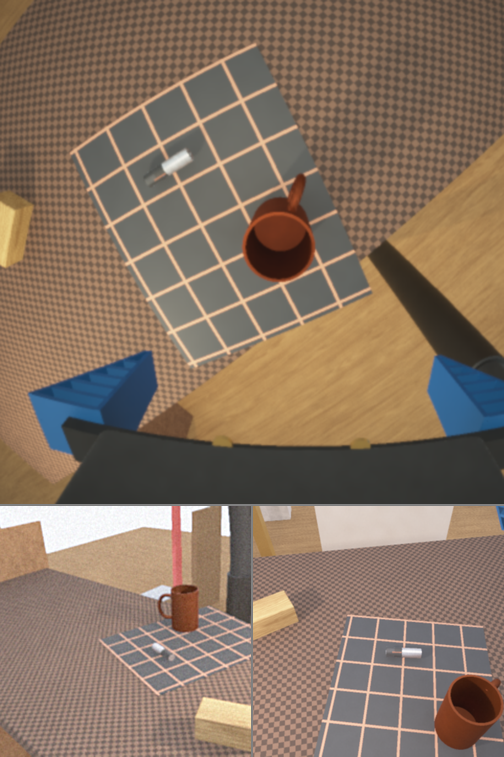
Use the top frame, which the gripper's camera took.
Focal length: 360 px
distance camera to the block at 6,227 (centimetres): 43.3
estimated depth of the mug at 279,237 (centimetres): 44.3
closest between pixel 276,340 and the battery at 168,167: battery at 168,167
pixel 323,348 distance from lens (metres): 1.520
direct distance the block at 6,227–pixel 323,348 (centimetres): 135.0
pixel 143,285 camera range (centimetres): 48.5
